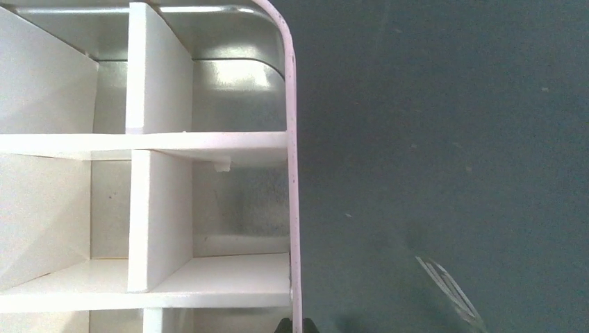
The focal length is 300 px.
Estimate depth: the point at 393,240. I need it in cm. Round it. around 21 cm
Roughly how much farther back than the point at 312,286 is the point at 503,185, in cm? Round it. around 5 cm
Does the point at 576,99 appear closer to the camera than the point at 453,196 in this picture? no
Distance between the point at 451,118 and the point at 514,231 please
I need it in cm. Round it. around 11 cm
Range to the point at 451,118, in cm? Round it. around 23 cm
